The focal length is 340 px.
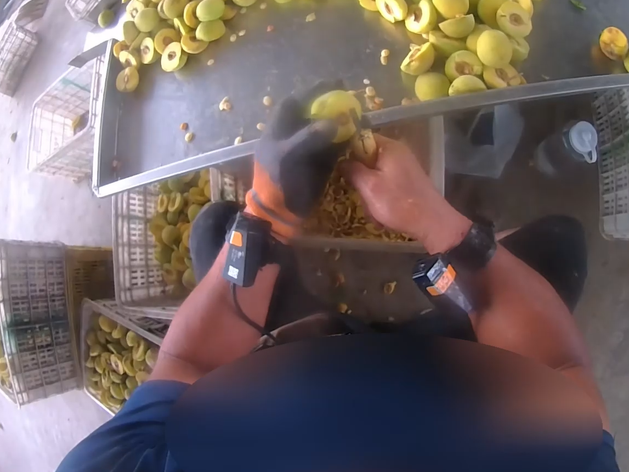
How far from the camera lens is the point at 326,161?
1.175 ft

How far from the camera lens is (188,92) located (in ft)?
1.957

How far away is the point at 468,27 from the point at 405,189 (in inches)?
12.63

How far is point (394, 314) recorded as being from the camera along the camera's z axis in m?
0.886

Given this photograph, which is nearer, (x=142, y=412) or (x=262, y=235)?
(x=142, y=412)

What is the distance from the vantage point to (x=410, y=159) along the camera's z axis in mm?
327

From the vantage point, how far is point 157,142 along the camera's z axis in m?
0.604

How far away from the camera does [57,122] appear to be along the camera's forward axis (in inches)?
44.18

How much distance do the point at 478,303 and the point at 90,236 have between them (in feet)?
4.355

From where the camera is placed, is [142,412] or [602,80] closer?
[142,412]

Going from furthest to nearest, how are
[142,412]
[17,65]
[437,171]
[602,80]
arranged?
[17,65] > [437,171] > [602,80] > [142,412]

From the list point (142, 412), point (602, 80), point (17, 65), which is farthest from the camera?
point (17, 65)

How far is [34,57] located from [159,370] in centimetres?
262.9

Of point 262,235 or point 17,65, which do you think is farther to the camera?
point 17,65

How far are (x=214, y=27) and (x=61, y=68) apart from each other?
1.549m

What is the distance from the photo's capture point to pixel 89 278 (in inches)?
36.34

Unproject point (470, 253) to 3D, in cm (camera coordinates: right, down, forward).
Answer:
(14.9, 2.0, 30.2)

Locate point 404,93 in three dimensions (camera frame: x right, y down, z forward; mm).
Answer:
(150, -231, 508)

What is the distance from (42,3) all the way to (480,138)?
345.6cm

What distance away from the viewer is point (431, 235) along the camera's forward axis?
317 millimetres

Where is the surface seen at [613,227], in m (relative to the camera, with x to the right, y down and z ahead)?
(0.852, 0.009, 0.683)

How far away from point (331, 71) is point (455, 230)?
355 millimetres

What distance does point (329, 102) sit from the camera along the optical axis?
329 millimetres
